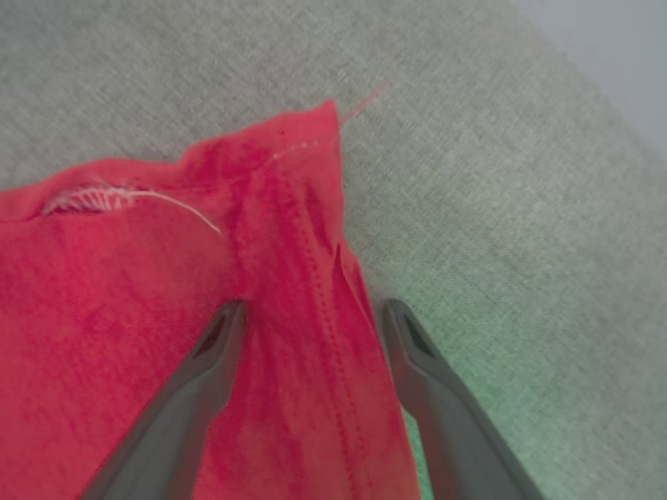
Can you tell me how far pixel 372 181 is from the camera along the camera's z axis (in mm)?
114

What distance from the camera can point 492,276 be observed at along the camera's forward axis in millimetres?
119

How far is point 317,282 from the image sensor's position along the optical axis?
100 mm

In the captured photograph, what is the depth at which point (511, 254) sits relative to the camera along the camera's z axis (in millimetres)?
120

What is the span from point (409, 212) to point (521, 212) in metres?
0.039

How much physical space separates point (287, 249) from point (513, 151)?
0.085m

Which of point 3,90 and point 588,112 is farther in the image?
point 588,112

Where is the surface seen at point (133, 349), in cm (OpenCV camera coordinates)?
(-5.7, 2.9, 9.3)

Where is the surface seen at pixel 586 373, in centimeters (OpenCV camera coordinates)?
(8.8, 4.3, 12.3)

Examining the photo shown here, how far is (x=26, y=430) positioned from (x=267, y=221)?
0.103 m

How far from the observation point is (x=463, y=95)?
0.119m

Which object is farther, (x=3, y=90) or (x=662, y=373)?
(x=662, y=373)

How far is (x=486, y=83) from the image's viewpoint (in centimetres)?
12.1

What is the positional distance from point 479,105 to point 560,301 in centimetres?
7.3

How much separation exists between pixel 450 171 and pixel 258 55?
0.074m

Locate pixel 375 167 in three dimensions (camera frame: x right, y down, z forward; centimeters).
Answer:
(1.4, -2.7, 11.4)

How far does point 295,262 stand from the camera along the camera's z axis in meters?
0.101

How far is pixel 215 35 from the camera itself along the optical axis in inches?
4.18

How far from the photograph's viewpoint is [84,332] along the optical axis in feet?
0.343

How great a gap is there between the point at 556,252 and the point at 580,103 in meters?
0.055
